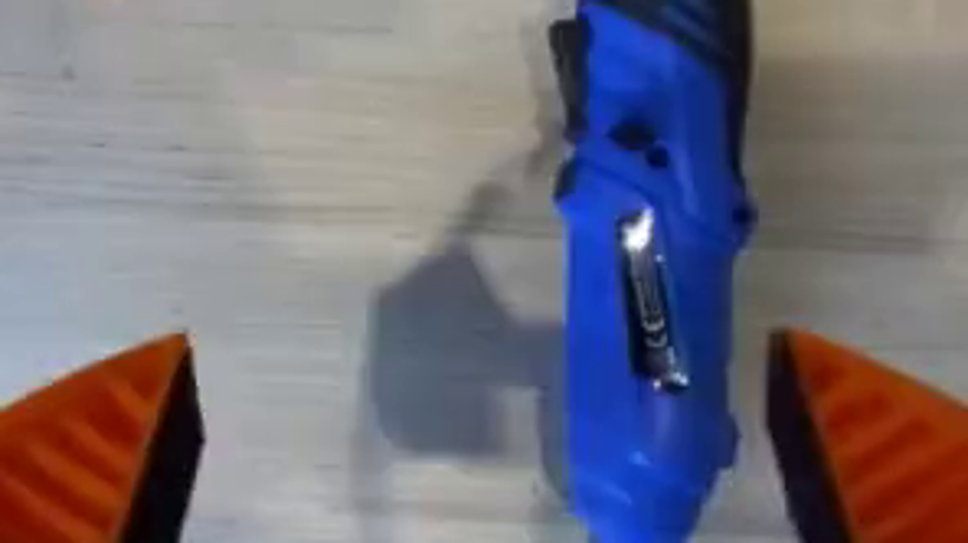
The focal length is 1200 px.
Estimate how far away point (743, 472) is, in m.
0.365
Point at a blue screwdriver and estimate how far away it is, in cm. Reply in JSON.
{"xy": [652, 44], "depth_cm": 31.9}
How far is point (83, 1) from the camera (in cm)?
37.2
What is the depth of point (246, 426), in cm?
37.9
